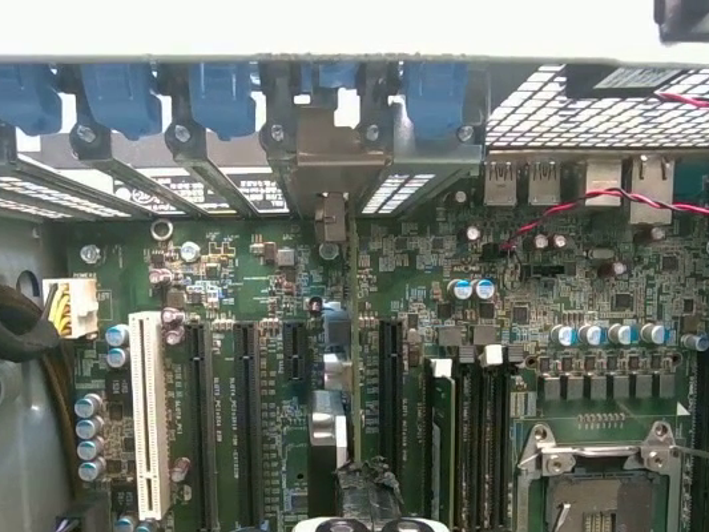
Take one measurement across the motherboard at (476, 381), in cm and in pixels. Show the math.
Actual size ~ 27.5 cm
Endpoints: (75, 371), (696, 388)
Apparent size = sqrt((696 - 75)**2 + (388 - 371)**2) = 621 px
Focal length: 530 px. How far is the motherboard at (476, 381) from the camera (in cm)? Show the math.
Depth = focal length * actual size / apparent size = 530 * 27.5 / 621 = 23.5 cm
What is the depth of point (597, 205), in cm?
19.7
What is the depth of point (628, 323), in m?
0.230
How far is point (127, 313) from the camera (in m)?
0.222
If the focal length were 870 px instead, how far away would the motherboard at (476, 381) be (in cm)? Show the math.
Depth = focal length * actual size / apparent size = 870 * 27.5 / 621 = 38.5 cm
